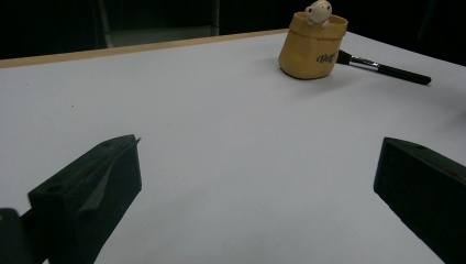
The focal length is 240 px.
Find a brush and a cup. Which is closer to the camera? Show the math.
Brush: at (385, 68), depth ~ 38.2 cm
Cup: at (311, 46), depth ~ 31.6 cm
Depths: 31.6 < 38.2
Answer: cup
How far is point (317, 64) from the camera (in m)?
0.329
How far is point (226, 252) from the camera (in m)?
0.139
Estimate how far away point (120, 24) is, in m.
1.484
